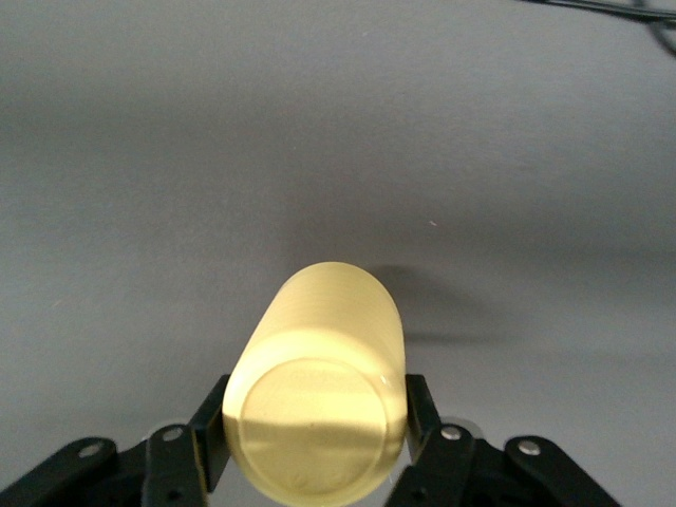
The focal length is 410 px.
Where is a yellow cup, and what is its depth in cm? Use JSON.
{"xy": [315, 396], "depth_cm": 11.9}
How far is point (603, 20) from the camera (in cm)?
22.4
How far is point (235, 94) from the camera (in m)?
0.24
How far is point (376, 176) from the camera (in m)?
0.24
